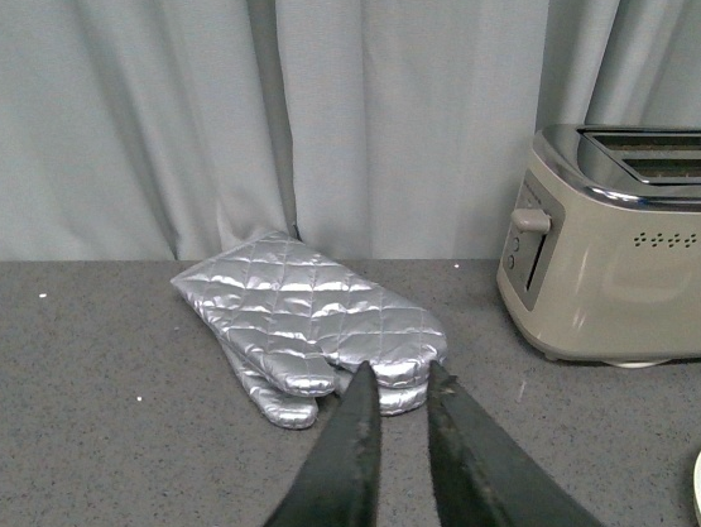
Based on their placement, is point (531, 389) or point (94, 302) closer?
point (531, 389)

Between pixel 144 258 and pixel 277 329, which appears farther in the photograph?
pixel 144 258

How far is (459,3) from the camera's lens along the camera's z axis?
48.3cm

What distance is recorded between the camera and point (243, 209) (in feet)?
1.91

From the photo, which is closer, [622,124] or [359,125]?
[359,125]

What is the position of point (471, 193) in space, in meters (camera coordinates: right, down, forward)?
(0.141, -0.080, 0.591)

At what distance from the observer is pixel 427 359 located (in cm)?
42.3

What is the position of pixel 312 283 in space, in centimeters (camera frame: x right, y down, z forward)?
(-4.0, 2.2, 53.0)

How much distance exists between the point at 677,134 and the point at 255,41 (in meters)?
0.42

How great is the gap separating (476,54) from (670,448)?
39.8cm

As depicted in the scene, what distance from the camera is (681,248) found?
401mm

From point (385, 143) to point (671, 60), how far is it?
0.32 metres

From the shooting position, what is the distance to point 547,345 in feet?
1.56

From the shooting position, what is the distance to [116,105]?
0.52 m

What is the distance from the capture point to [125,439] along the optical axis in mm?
399

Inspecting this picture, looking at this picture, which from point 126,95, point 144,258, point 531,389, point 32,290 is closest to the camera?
point 531,389

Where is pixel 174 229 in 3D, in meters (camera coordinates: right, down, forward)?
(-0.212, -0.041, 0.607)

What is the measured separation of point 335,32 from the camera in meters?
0.47

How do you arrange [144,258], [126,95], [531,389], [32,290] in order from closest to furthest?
1. [531,389]
2. [126,95]
3. [32,290]
4. [144,258]

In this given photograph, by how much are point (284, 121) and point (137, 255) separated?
24.8cm

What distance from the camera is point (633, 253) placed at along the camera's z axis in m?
0.41

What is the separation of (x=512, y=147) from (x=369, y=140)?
15.7 centimetres

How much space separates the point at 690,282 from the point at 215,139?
1.516 ft
